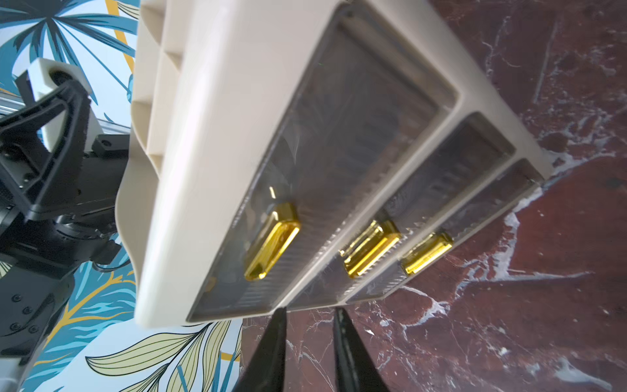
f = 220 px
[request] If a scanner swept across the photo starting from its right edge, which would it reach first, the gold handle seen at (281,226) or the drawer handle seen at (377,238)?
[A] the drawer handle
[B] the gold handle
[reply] [A] the drawer handle
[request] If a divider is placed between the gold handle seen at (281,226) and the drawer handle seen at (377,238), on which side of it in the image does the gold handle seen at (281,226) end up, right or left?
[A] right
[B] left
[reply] [B] left
